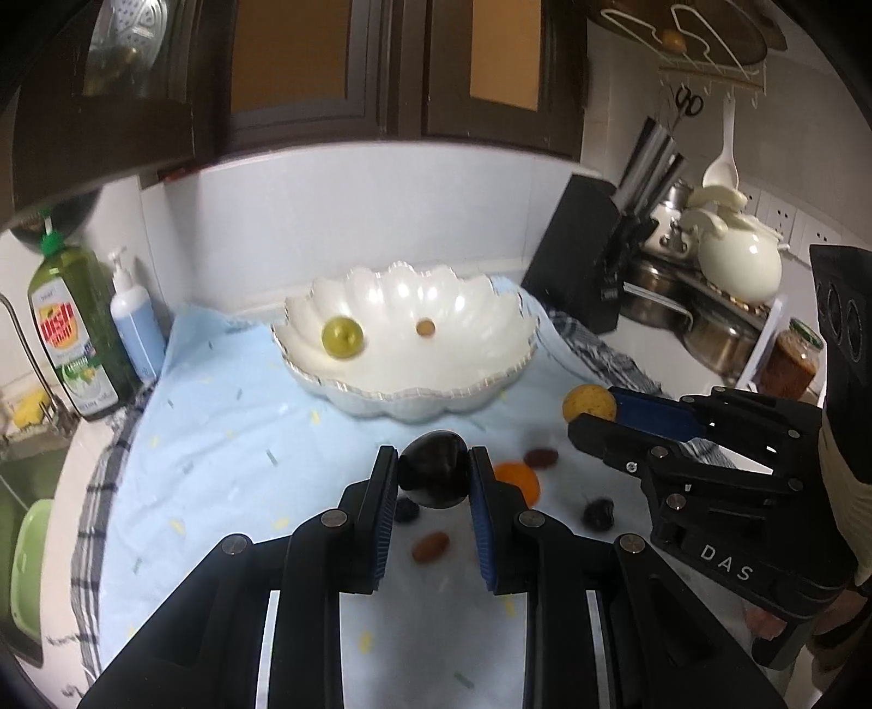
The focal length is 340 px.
Pushing the black knife block seen at (576, 274) to the small dark blue fruit seen at (407, 510) moves it, in depth from the camera, closer
The answer for where the small dark blue fruit seen at (407, 510) is vertically in the image relative to the white scalloped bowl seen at (410, 377) is down.
depth from camera, the green apple vs the small dark blue fruit seen at (407, 510): farther
For the black knife block seen at (576, 274) to be centred across the width of the image, it must move to the left.
Taking the small dark blue fruit seen at (407, 510) as reference, the black knife block seen at (576, 274) appears on the right side in the photo.
Vertical direction in the photo, the green apple to the small dark blue fruit seen at (407, 510): down.
If the robot picked up the black knife block seen at (576, 274), it would carry it to the white scalloped bowl seen at (410, 377) by moving it to the left in the frame.
depth from camera, the white scalloped bowl seen at (410, 377) vs the small dark blue fruit seen at (407, 510): farther
